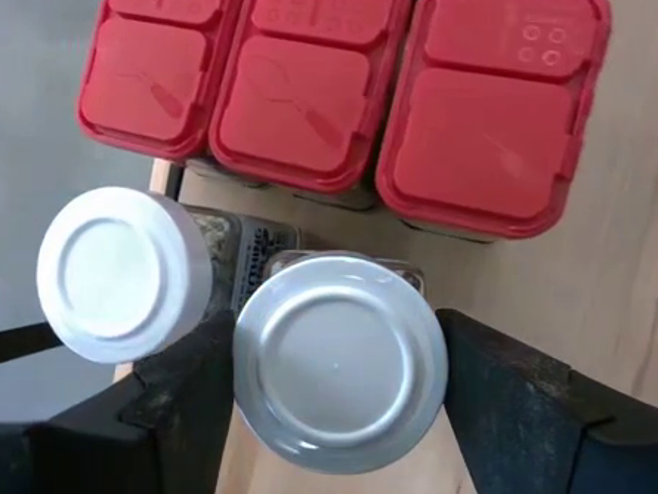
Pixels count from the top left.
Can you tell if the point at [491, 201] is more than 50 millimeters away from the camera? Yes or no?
Yes

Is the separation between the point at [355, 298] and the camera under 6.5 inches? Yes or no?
Yes

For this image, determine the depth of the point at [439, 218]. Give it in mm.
Approximately 127 millimeters

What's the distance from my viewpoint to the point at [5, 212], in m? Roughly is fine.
Approximately 1.12 meters

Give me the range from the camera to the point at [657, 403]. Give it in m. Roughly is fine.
Approximately 0.22 meters

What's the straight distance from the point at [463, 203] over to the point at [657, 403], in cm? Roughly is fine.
Approximately 17 centimeters

